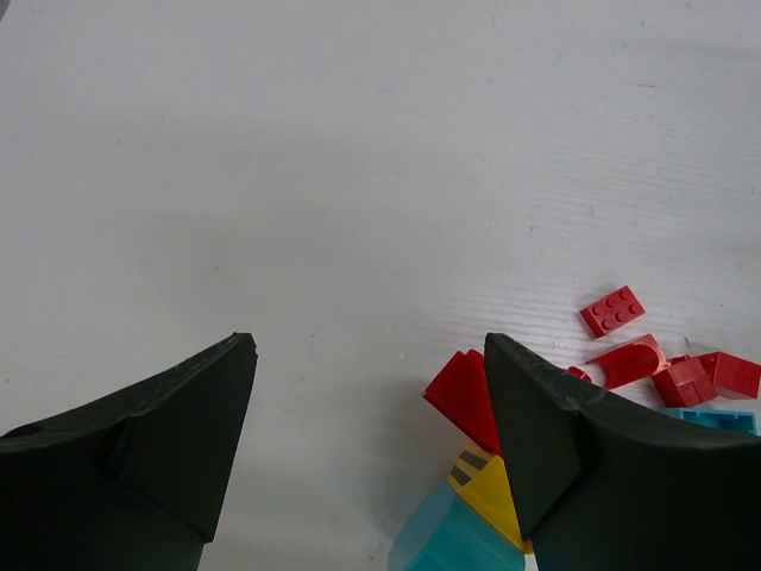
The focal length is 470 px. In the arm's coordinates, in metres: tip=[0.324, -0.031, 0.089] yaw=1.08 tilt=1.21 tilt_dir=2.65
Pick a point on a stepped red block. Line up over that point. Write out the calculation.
Stepped red block: at (735, 377)
Where the gripper would land: (376, 377)
Offset right in the image ≈ 0.160 m
Offset up in the image ≈ -0.005 m
Image right, in the arm's axes = (cos(yaw), sin(yaw)) = (cos(1.08), sin(1.08)) = (0.471, 0.882)
Image up, in the arm's axes = (-sin(yaw), cos(yaw)) = (-0.882, 0.471)
Move = offset right × image right + offset up × image up = 0.160 × (0.471, 0.882) + (-0.005) × (-0.882, 0.471) = (0.080, 0.139) m
Target = tip + move = (0.324, -0.031) + (0.080, 0.139) = (0.404, 0.108) m
Length of the move = √(0.080² + 0.139²) = 0.160 m
Lined up to begin with (within 0.02 m)? 0.160 ≥ 0.02, so no
